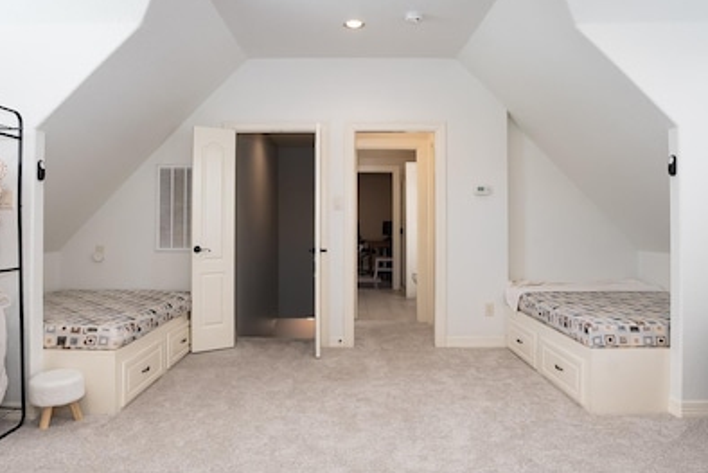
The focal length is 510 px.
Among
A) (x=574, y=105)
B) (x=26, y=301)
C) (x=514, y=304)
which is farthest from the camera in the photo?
(x=514, y=304)

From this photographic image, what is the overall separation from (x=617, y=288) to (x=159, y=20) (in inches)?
163

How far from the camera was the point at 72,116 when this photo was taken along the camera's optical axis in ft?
10.4

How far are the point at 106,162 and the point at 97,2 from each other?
1.51 meters

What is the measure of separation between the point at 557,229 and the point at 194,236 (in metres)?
3.35

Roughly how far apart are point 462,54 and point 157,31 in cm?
256

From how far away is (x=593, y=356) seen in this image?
10.2 feet

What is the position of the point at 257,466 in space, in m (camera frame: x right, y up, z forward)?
(-0.45, -1.07, 2.40)

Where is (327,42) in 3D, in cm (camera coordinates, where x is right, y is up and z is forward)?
(-22, 161, 422)

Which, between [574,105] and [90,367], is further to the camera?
[574,105]

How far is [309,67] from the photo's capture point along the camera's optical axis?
465 cm

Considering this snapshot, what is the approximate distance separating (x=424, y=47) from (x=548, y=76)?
113cm

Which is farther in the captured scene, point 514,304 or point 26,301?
point 514,304

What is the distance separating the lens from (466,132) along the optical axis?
4.70 meters

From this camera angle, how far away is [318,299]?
436cm

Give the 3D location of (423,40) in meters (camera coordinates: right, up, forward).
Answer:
(0.56, 1.60, 4.15)

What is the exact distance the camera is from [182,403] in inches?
127

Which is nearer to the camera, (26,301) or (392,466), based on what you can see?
(392,466)

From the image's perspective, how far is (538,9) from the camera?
10.3 feet

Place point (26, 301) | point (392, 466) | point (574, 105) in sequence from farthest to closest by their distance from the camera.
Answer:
1. point (574, 105)
2. point (26, 301)
3. point (392, 466)

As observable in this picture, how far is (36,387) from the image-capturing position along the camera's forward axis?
278cm

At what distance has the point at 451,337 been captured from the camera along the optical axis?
4.67 meters

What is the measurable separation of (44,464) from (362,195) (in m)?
8.23
